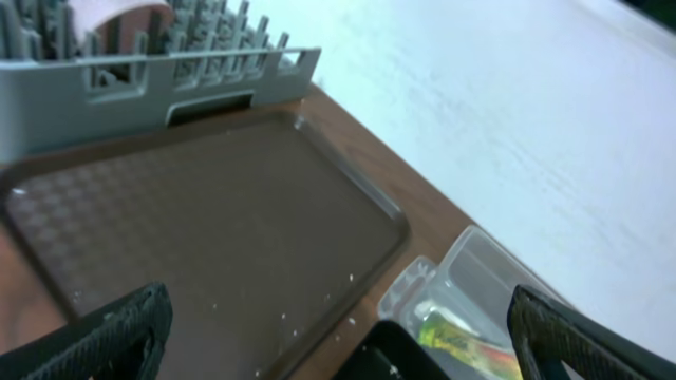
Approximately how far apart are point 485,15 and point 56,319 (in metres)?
0.634

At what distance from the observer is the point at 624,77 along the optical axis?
0.464 meters

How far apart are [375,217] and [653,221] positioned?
40.6 cm

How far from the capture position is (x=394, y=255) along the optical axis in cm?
46.1

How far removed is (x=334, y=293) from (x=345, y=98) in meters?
0.440

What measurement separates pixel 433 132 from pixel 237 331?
1.573 feet

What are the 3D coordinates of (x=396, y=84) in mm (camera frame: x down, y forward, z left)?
(-192, 635, -115)

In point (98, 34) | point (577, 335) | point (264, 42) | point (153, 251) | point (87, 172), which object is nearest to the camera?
point (577, 335)

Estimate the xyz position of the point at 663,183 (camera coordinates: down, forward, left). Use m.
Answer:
(-0.008, 0.477, -0.462)

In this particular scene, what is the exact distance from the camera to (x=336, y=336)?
1.134ft

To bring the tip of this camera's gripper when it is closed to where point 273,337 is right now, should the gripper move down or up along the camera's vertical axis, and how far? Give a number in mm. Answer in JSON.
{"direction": "down", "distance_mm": 102}

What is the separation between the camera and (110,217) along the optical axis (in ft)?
1.050

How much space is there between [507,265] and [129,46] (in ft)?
1.740

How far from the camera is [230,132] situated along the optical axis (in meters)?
0.485

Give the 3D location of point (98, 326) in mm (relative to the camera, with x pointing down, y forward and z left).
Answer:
(29, 71, 49)

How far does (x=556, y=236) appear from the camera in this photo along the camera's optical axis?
1.882ft

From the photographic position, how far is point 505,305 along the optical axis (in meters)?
0.424

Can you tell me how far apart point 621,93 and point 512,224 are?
0.251 metres

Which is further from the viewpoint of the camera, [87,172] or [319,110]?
[319,110]

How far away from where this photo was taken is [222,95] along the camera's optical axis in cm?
47.9

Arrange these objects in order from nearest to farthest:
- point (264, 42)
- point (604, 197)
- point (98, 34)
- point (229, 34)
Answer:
point (98, 34), point (604, 197), point (264, 42), point (229, 34)

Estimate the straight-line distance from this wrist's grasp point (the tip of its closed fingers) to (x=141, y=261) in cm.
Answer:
27.6

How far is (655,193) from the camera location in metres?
0.486

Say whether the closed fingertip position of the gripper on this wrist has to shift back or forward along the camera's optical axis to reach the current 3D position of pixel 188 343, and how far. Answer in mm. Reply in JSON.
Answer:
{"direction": "forward", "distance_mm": 184}

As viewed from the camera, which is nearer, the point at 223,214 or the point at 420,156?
the point at 223,214

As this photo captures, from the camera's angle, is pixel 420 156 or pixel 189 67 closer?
pixel 189 67

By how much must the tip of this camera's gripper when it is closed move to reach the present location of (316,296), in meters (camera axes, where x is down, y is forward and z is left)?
(0.080, 0.271, 0.019)
